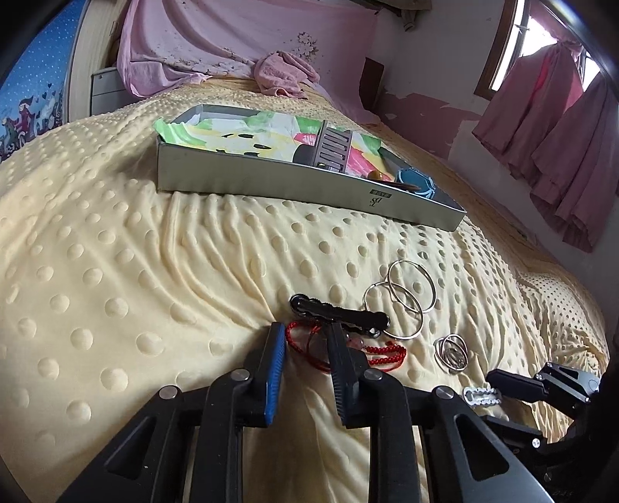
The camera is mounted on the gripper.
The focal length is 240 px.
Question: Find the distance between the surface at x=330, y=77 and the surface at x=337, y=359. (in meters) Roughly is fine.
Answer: around 1.79 meters

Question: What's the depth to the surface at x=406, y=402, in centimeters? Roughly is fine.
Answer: around 6 centimeters

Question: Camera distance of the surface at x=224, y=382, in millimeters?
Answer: around 68 millimeters

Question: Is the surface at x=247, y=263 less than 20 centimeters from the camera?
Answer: yes

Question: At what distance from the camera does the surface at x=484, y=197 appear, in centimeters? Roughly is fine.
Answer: around 83 centimeters

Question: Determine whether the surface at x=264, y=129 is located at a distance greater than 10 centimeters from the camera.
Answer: yes

